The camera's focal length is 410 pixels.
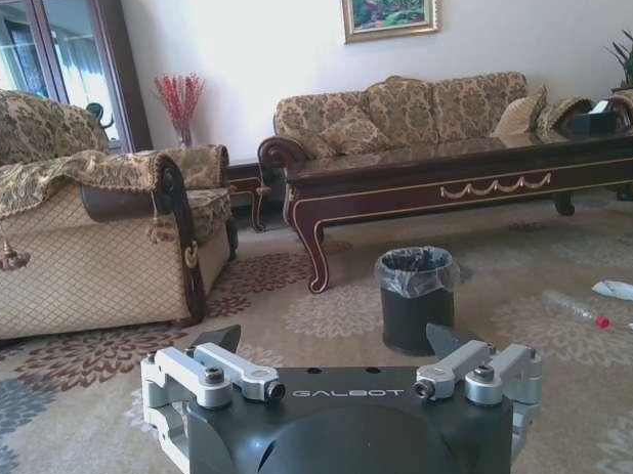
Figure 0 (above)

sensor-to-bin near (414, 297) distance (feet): 3.6
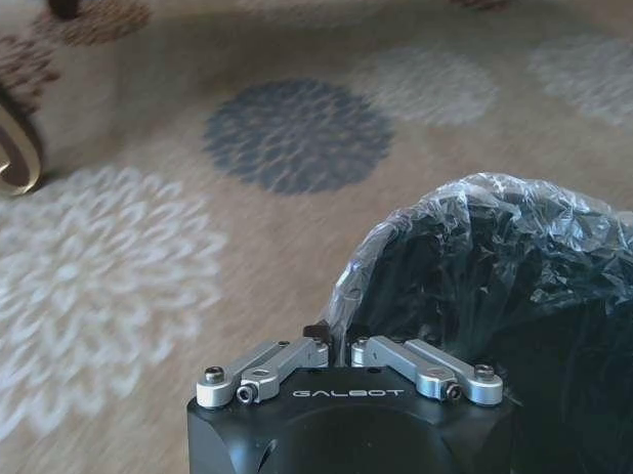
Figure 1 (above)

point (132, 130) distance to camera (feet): 2.6
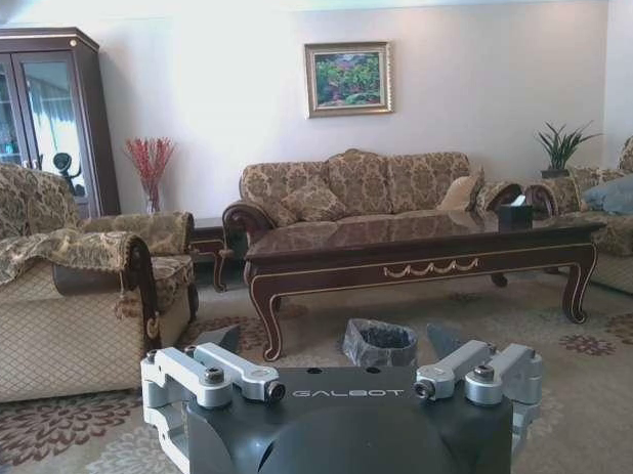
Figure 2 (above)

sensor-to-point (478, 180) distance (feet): 10.5
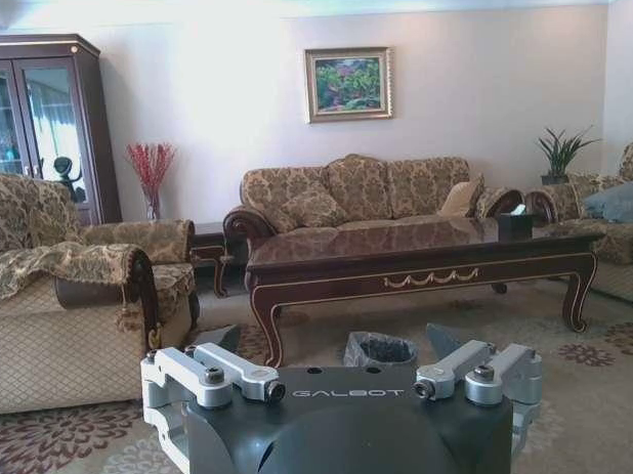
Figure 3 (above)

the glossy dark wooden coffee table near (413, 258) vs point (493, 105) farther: point (493, 105)
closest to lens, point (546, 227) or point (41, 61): point (546, 227)
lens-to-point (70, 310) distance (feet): 5.1
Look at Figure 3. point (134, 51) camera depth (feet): 11.6
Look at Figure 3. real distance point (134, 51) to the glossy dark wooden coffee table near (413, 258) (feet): 10.4
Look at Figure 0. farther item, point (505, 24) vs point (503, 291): point (505, 24)
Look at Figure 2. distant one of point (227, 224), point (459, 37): point (459, 37)
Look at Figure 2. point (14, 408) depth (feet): 5.2
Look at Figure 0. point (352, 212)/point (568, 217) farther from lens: point (568, 217)
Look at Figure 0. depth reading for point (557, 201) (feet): 8.1
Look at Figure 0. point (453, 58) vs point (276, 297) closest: point (276, 297)
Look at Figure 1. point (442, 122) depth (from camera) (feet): 2.7
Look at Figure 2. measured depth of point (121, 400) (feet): 5.2
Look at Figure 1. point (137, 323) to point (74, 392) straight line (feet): 0.3
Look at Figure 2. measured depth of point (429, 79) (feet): 12.6
